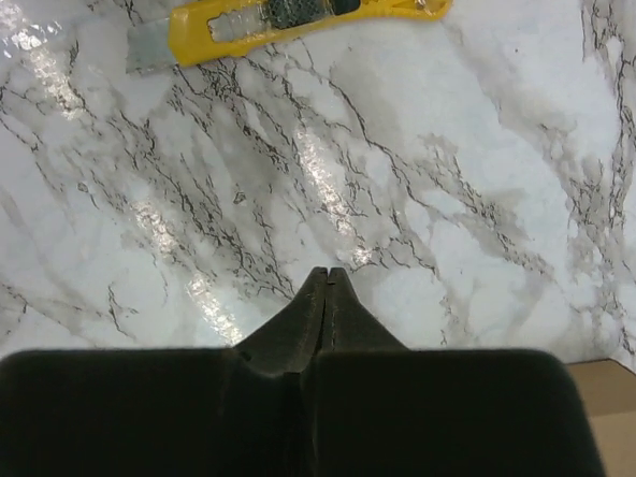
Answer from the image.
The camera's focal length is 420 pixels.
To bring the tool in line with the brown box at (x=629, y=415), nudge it right.
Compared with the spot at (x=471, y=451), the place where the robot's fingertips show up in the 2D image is higher.
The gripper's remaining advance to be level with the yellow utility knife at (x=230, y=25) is 9.8cm.
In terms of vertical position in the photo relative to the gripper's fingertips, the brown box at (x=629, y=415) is further down.
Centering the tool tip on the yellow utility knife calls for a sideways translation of 4.3cm left.
